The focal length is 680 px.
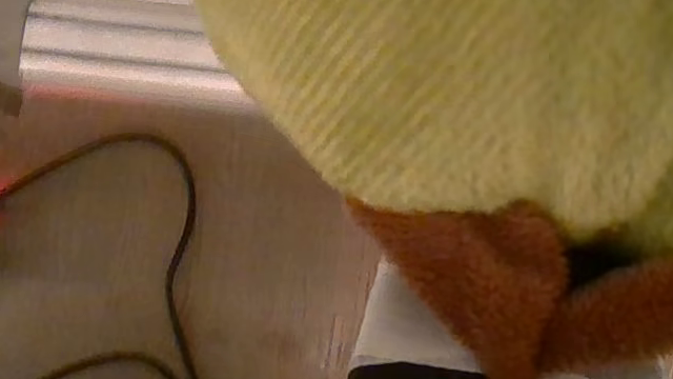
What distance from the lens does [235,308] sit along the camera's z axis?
31.98 inches

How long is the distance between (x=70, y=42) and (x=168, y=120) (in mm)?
137

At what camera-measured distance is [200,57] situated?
2.538ft

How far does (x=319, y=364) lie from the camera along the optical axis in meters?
0.79

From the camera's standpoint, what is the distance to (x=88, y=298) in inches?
33.02

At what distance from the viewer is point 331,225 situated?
31.77 inches

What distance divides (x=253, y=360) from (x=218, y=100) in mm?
304

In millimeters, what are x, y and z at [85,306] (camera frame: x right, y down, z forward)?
(-293, 138, 838)

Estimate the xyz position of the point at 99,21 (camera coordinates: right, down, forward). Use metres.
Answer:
(-0.267, -0.191, 0.801)

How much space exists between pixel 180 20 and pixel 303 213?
25.9 centimetres

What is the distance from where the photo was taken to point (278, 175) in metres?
0.82

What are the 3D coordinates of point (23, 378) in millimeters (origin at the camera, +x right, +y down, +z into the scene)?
(-362, 220, 838)

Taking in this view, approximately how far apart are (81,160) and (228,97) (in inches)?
8.50

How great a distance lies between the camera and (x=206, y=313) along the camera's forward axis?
2.678 ft

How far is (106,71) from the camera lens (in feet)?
2.61

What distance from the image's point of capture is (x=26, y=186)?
0.87 metres

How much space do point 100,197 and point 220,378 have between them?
261 mm
